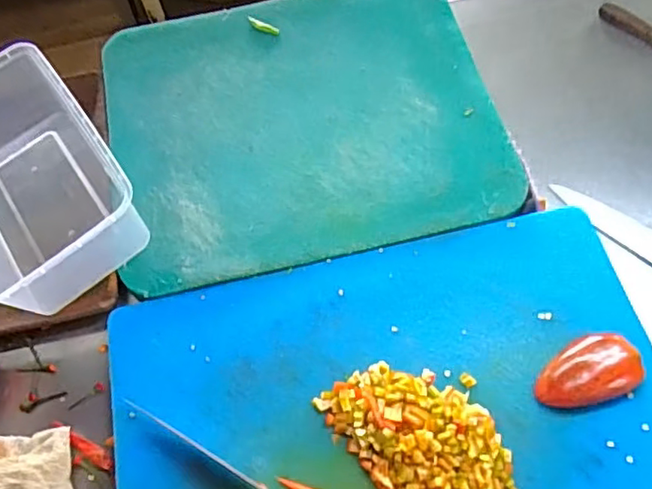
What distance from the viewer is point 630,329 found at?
0.50 meters

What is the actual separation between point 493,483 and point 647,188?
32.3cm

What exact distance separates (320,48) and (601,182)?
0.32 metres

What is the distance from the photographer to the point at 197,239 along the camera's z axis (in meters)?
0.56

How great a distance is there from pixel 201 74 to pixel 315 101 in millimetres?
133

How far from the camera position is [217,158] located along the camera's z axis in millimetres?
608

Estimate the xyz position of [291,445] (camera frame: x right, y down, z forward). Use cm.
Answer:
(-2.8, 16.1, 47.8)

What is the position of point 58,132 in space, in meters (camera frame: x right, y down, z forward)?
(-0.290, -0.121, 0.642)

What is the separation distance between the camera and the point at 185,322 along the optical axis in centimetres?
53.1

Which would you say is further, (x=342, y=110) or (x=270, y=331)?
(x=342, y=110)

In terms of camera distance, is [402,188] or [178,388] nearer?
[178,388]

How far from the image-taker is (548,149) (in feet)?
2.02

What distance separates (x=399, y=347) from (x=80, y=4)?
2.12m

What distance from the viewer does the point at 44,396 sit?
0.53 m

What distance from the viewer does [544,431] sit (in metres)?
0.47

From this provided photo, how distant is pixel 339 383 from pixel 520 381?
0.15m

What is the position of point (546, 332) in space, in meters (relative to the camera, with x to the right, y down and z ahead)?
(0.185, 0.074, 0.509)

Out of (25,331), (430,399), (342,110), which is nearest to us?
(430,399)

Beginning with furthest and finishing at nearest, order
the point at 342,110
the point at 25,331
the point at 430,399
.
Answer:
1. the point at 342,110
2. the point at 25,331
3. the point at 430,399

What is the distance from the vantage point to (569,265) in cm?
53.5

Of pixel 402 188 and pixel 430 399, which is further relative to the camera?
pixel 402 188

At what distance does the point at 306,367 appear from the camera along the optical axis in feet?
1.65

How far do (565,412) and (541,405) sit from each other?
18 millimetres
